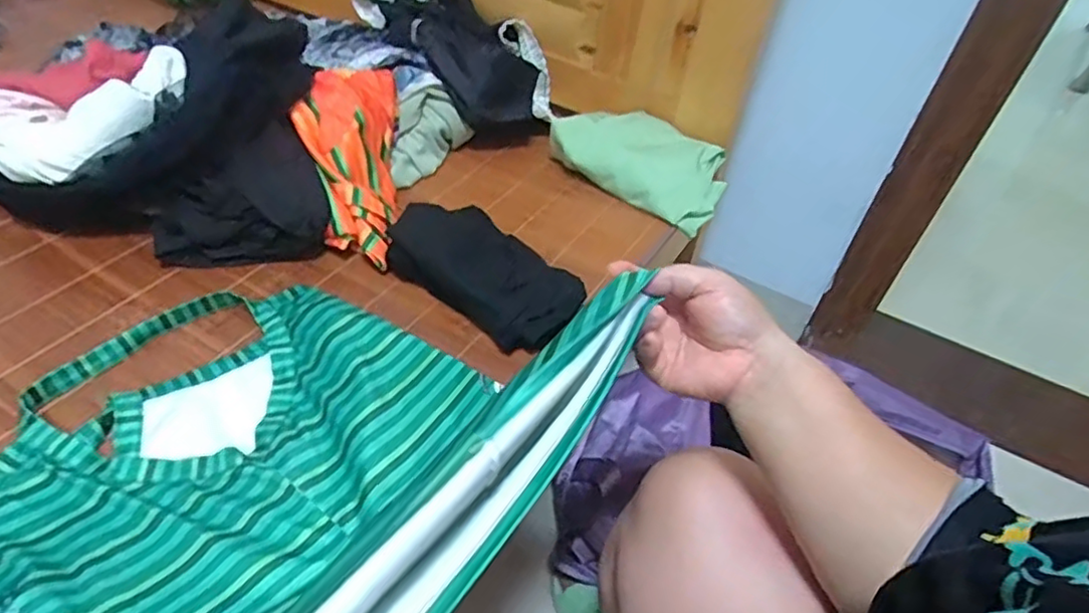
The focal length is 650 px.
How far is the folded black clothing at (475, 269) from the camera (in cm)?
64.3
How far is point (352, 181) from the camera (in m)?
0.674
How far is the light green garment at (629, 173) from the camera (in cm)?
81.2
